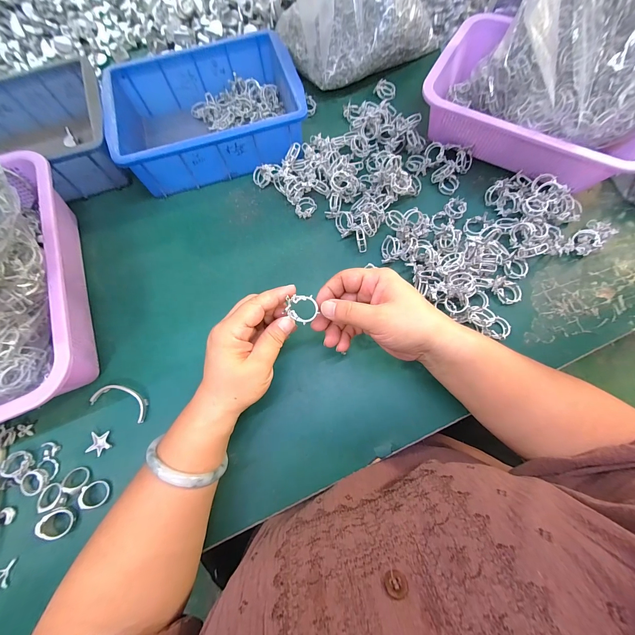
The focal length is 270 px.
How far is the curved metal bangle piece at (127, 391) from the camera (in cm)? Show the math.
Opposite edges: (92, 395), (146, 416)
Real size ≈ 6.3 cm
Size in the image = √((146 − 92)² + (416 − 395)²) = 58 px
Depth = focal length × real size ÷ size in the image = 270 × 6.3 ÷ 58 = 29.3 cm
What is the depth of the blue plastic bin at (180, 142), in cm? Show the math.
Opposite edges: (105, 139), (303, 90)
Real size ≈ 28.3 cm
Size in the image = √((303 − 105)² + (139 − 90)²) = 204 px
Depth = focal length × real size ÷ size in the image = 270 × 28.3 ÷ 204 = 37.5 cm
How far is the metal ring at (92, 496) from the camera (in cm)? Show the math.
Opposite edges: (78, 495), (110, 495)
Real size ≈ 3.1 cm
Size in the image = 110 − 78 = 32 px
Depth = focal length × real size ÷ size in the image = 270 × 3.1 ÷ 32 = 26.2 cm
